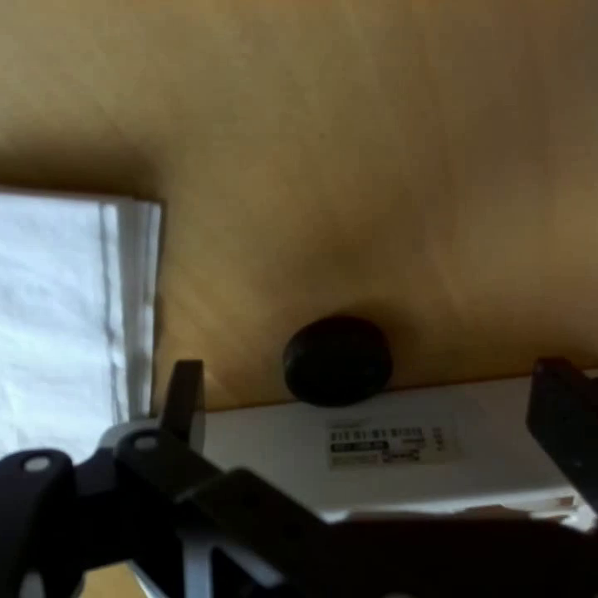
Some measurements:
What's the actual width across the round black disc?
3 cm.
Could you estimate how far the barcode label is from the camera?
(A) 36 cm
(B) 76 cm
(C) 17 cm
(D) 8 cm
(C)
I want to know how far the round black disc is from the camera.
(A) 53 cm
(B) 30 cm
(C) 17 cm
(C)
